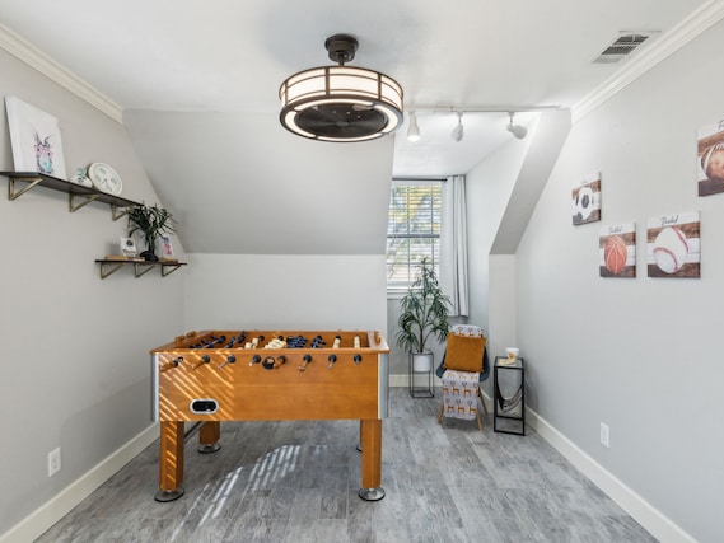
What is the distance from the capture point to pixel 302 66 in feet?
8.11

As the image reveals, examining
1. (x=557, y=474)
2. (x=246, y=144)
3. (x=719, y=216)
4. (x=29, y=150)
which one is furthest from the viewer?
(x=246, y=144)

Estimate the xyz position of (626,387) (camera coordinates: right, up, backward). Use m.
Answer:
(1.61, -0.70, -2.54)

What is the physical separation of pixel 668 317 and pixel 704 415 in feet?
1.63

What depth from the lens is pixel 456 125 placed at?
135 inches

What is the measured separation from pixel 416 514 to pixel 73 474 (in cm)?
208

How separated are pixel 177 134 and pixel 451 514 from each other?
10.9ft

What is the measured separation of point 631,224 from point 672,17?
3.47ft

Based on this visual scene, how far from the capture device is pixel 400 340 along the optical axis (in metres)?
4.95

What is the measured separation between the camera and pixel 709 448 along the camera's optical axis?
6.40 feet

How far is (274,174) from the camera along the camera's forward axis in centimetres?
372

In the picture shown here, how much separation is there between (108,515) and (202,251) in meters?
2.46

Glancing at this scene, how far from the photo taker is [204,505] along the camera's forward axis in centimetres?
263

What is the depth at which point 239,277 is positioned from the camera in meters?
4.46

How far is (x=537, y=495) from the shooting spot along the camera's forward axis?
8.78 ft

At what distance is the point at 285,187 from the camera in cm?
383

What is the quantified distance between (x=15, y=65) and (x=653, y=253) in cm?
356

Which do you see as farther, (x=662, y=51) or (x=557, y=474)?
(x=557, y=474)

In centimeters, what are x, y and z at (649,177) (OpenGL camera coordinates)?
(161, 53, -234)

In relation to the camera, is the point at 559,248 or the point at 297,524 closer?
the point at 297,524

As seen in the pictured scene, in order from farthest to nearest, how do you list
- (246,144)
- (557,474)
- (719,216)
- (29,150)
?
(246,144)
(557,474)
(29,150)
(719,216)

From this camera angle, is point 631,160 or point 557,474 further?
point 557,474

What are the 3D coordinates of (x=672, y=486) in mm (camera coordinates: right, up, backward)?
(1608, -1112, -2155)
